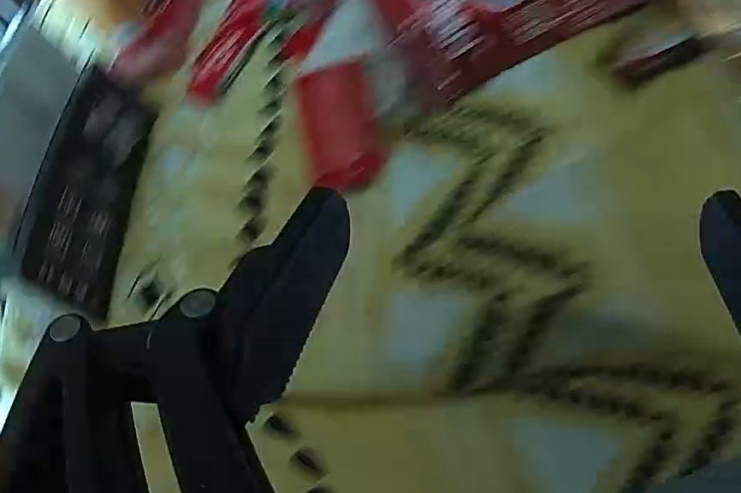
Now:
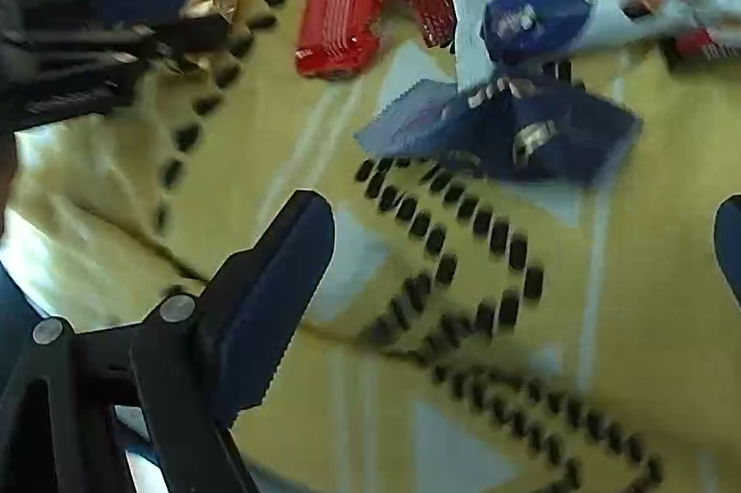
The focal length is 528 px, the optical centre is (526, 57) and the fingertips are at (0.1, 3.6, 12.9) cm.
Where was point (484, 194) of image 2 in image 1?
[514, 231]
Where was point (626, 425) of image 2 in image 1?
[696, 363]
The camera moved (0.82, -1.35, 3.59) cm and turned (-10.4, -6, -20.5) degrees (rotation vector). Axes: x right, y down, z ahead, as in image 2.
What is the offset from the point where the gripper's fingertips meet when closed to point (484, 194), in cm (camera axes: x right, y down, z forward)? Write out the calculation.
Same point in image 1: (514, 231)
Lens distortion: small
Without the rotation = (514, 231) rotated by (10.4, 6, 20.5) degrees = (527, 126)
Shift in y = 126 - 194 = -68 px
Pixels from centre = 126 - 57 = 69 px
Depth = (focal length × move down - pixels from centre × move ahead) / shift = (528 × (-1.35) - 69 × 3.59) / (-68) = (-712.8 - 247.71) / (-68) = -960.51 / (-68) = 14.1 cm
Right of the camera ≈ -1.2 cm
Down from the camera ≈ 3.8 cm
Offset = (right, down, depth) - fingertips = (-1.2, 3.8, 14.1) - (0.1, 3.6, 12.9) = (-1.3, 0.2, 1.2) cm
Between the fingers? maybe
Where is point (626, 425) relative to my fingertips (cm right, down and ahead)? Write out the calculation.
Same point in image 1: (696, 363)
Lens distortion: too large to triangulate
Estimated depth ≈ 11.0 cm
Right of the camera ≈ 2.6 cm
Down from the camera ≈ 9.5 cm
Offset = (right, down, depth) - fingertips = (2.6, 9.5, 11.0) - (0.1, 3.6, 12.9) = (2.5, 5.9, -1.9) cm
Between the fingers? no
